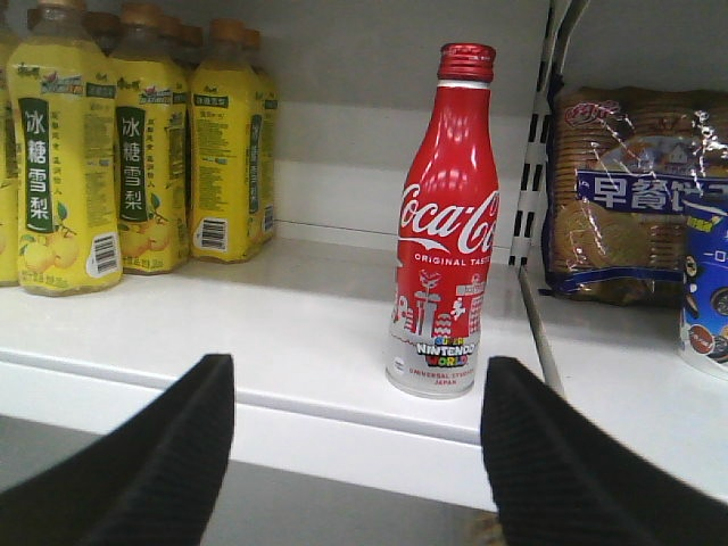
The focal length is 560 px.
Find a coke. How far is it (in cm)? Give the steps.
Position in the image: (448, 211)
Opposite edges: (424, 395), (471, 43)
Size in the image = sqrt((471 - 424)^2 + (395 - 43)^2) = 355 px
Real size ≈ 18.3 cm
Distance from the camera = focal length * real size / size in the image = 560 * 18.3 / 355 = 28.9 cm
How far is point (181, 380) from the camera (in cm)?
9.8
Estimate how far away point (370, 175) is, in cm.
60.3
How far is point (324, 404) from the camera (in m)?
0.292
